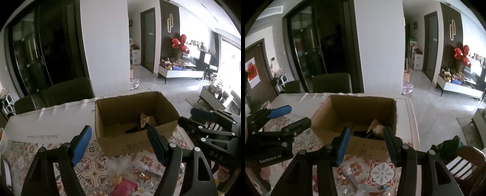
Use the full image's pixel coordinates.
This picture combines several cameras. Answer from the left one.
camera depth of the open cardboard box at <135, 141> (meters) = 0.227
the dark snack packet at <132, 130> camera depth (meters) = 0.364
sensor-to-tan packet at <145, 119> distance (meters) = 0.346
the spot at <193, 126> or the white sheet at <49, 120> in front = spot at <193, 126>
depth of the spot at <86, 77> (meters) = 0.581
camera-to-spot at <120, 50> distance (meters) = 1.112
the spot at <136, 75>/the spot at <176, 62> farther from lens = spot at <136, 75>
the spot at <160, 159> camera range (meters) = 0.067
